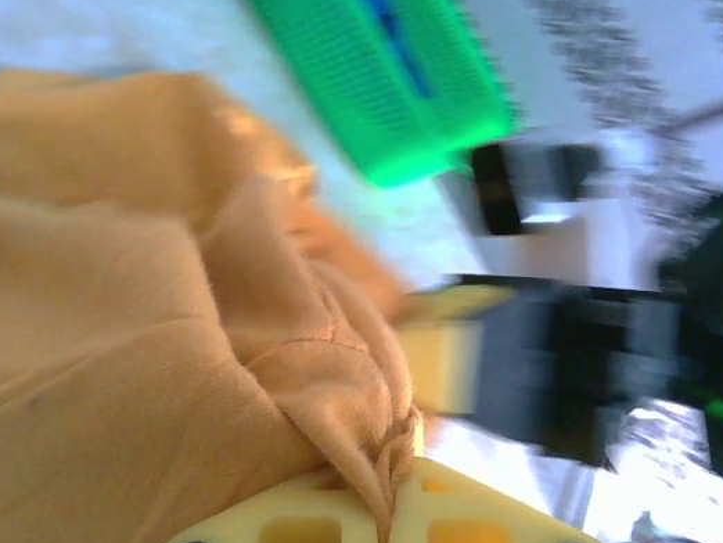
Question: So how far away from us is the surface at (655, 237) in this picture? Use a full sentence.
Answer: From the lens, the surface at (655, 237) is about 59.4 centimetres away.

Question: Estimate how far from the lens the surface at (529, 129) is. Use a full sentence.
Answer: The distance from the camera to the surface at (529, 129) comes out to 63.7 centimetres.

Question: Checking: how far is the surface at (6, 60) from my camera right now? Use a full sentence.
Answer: In this image, the depth of the surface at (6, 60) is roughly 29.5 centimetres.

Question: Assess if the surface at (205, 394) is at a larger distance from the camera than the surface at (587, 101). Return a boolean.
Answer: false

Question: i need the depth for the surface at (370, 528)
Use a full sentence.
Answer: The estimated depth of the surface at (370, 528) from the camera is 6.7 centimetres.

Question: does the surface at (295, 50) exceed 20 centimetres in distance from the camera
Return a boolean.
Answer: true

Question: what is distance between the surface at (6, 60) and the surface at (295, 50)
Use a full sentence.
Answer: A string stretched from the surface at (6, 60) to the surface at (295, 50) would measure 23.7 centimetres.

